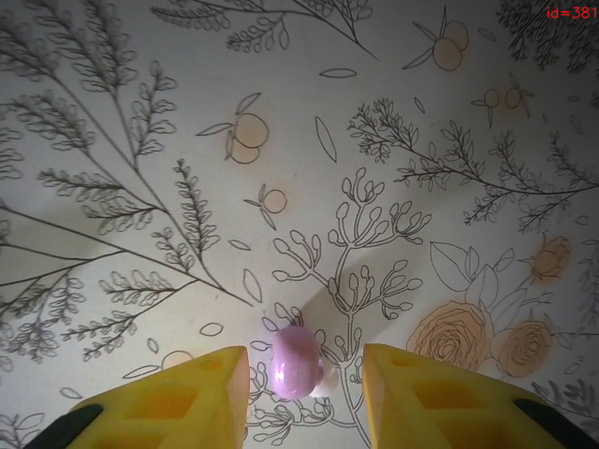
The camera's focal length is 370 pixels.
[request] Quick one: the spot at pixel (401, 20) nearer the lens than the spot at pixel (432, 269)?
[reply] yep
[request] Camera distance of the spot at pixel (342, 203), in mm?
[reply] 111 mm
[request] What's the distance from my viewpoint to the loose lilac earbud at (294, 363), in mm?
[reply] 106 mm
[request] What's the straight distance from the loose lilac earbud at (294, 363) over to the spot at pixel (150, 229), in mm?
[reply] 55 mm
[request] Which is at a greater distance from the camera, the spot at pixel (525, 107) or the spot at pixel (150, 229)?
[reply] the spot at pixel (525, 107)
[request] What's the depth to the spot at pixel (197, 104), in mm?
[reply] 93 mm
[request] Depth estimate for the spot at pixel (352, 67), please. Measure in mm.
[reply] 103 mm
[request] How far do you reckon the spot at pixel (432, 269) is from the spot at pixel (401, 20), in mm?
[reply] 80 mm
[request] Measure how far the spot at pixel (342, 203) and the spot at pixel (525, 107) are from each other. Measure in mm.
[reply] 75 mm
